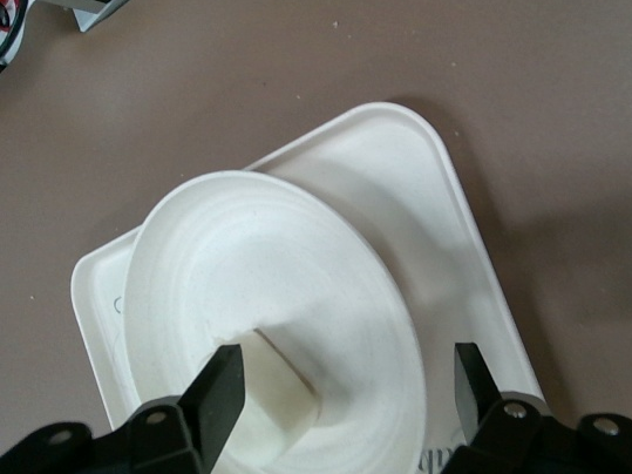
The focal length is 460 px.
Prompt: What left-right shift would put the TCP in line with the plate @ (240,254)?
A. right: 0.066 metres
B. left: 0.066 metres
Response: B

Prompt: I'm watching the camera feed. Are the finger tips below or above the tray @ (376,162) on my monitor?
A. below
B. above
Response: A

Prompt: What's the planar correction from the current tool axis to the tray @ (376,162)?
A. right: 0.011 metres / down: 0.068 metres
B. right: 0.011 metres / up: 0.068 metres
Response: B

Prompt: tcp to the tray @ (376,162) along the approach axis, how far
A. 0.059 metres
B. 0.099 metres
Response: A

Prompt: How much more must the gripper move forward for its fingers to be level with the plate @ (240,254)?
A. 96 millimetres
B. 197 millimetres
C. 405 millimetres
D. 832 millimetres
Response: A

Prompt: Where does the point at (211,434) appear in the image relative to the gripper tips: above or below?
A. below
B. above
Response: A

